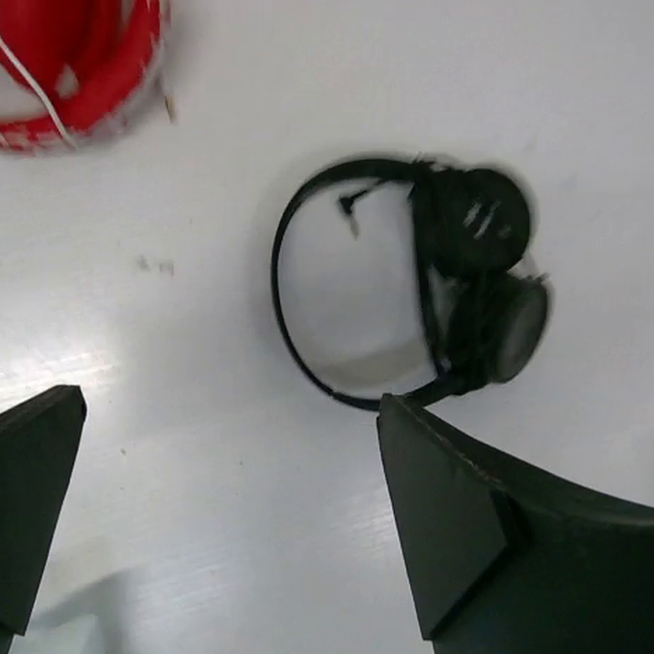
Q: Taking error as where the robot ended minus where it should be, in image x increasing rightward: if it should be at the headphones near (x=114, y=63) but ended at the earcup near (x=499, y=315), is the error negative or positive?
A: Positive
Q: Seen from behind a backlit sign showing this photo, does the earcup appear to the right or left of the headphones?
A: Left
